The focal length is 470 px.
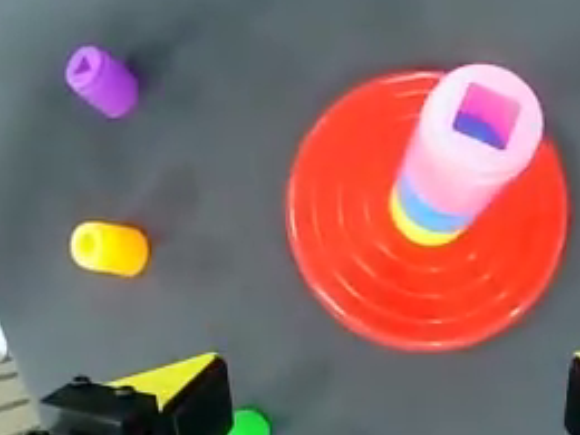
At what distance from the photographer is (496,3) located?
28.5 cm

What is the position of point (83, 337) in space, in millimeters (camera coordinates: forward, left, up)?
(322, 158, -88)

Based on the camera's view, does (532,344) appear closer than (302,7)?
Yes

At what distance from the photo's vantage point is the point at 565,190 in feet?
0.79

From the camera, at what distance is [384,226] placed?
0.26 metres

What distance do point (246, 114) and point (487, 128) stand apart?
0.21 m

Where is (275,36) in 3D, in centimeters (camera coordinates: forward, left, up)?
(31.7, 1.5, 12.6)

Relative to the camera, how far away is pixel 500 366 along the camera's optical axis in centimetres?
25.7

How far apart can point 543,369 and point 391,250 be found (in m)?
0.12

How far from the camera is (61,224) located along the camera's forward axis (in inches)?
13.26

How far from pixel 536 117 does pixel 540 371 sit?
0.20m

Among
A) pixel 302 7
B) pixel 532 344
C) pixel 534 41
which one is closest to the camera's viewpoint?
pixel 532 344

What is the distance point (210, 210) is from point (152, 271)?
5.9 cm

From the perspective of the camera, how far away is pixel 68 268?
0.33 metres

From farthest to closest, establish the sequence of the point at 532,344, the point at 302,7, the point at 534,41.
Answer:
1. the point at 302,7
2. the point at 534,41
3. the point at 532,344

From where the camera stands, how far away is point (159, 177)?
0.32 m

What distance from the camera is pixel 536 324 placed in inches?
10.04

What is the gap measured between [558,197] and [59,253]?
1.150ft

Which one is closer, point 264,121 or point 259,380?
point 259,380

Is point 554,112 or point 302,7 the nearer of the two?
point 554,112

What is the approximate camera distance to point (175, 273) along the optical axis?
0.31 meters

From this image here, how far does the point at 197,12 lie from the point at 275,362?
256 millimetres

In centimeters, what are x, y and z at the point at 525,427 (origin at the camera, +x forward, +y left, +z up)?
(24.8, -13.9, -13.5)
